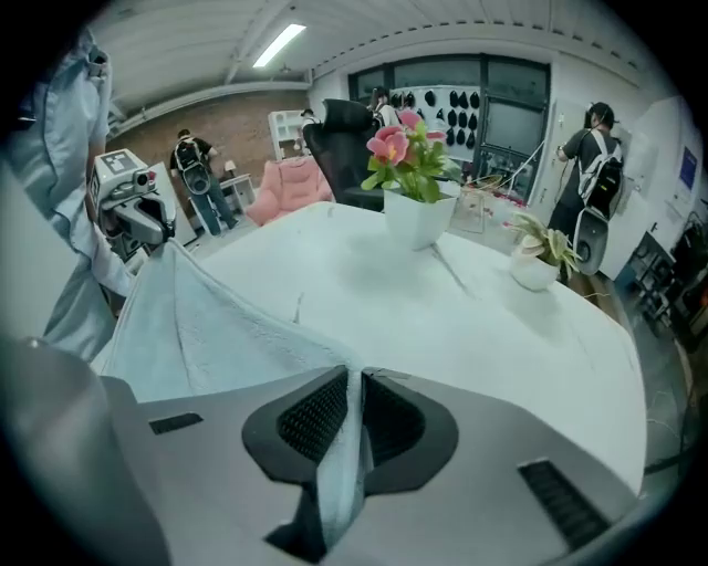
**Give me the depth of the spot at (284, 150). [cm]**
286.6 cm from the camera.

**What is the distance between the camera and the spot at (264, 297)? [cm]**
Around 16.8 cm.

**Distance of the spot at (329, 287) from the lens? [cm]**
I'd estimate 17.2 cm.

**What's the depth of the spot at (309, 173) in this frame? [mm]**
Roughly 1288 mm.

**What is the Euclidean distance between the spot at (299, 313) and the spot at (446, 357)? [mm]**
About 132 mm.

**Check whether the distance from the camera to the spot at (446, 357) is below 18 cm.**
yes

